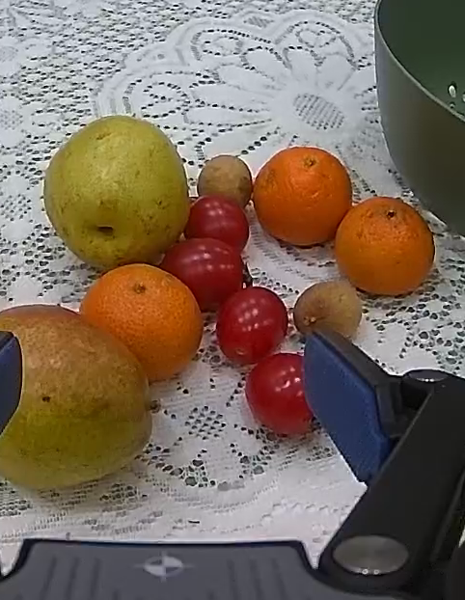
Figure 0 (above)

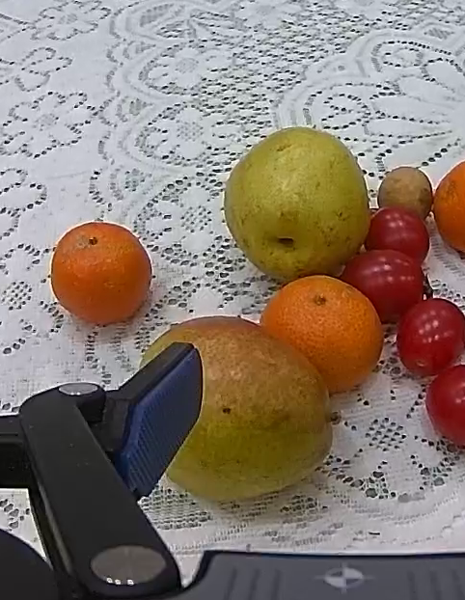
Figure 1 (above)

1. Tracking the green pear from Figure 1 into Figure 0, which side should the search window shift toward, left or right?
left
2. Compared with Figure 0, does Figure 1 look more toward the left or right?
left
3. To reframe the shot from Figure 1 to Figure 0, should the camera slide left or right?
right
